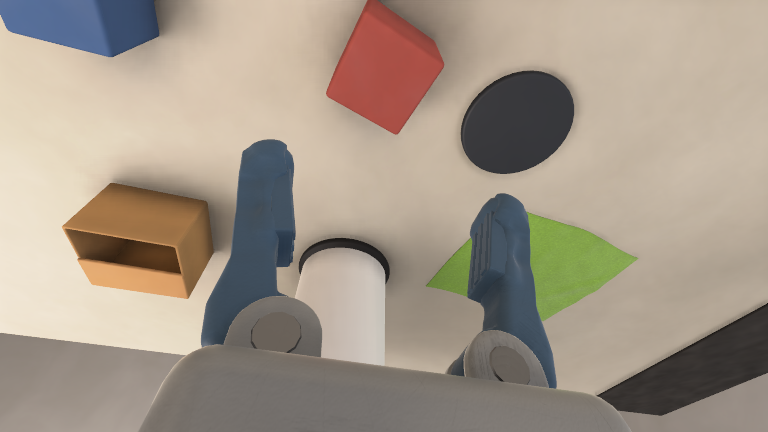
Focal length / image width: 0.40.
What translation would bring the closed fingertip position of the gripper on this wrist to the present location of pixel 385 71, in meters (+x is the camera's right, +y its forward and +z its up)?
(-0.001, 0.088, 0.085)

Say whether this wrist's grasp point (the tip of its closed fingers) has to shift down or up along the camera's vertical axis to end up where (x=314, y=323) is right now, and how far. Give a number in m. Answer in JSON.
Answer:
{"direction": "down", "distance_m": 0.032}

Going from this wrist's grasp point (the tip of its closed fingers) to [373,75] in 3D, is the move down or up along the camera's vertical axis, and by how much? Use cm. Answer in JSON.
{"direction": "up", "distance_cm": 8.3}

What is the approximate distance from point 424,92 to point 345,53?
0.06 metres

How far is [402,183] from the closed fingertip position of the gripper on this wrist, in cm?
22.3

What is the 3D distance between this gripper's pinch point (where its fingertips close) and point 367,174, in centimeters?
21.7

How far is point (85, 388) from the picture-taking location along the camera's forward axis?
5.865 feet

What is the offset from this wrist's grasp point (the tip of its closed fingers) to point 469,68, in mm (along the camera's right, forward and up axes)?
(69, 143, 113)

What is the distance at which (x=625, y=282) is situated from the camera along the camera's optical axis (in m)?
0.45

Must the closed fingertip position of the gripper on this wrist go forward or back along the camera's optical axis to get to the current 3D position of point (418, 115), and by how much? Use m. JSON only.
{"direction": "forward", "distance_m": 0.171}

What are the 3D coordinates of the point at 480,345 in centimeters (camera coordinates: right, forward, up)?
(2.2, 7.2, -2.9)

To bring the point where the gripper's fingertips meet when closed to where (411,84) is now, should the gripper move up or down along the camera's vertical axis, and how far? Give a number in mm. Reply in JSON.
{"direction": "up", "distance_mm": 79}

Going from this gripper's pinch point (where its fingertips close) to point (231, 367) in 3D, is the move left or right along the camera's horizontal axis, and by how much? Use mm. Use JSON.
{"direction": "left", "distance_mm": 22}

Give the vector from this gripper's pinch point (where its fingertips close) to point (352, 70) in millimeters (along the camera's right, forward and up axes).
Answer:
(-23, 88, 86)

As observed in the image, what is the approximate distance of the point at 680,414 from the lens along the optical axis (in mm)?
1813

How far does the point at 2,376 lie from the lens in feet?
5.69

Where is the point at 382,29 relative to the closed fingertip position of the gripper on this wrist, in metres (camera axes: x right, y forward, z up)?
(-0.003, 0.072, 0.104)

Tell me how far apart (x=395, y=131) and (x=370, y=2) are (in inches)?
3.34

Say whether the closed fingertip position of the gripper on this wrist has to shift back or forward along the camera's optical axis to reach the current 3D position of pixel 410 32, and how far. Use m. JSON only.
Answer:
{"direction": "forward", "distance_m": 0.094}

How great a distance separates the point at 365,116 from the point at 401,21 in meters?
0.07
